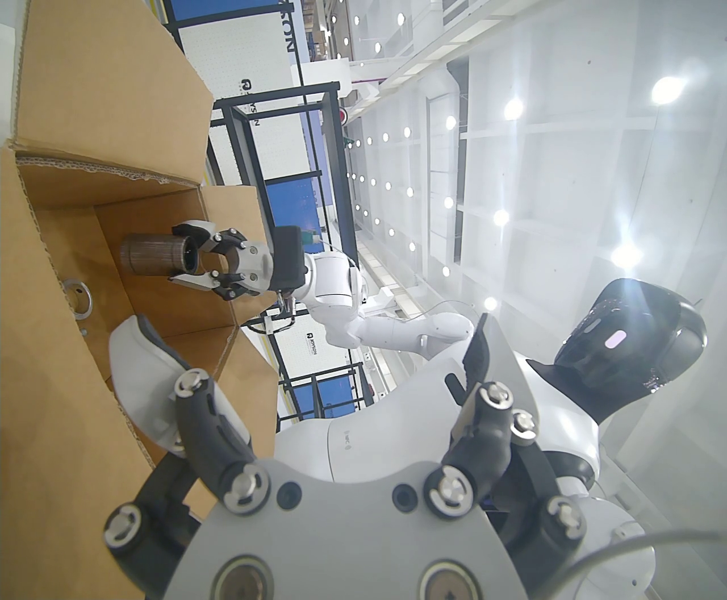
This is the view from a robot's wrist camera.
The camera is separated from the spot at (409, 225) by 754.8 centimeters.
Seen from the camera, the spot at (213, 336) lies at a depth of 42.7 centimeters.
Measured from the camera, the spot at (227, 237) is 35.3 centimeters away.
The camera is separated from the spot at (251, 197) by 49.7 centimeters.
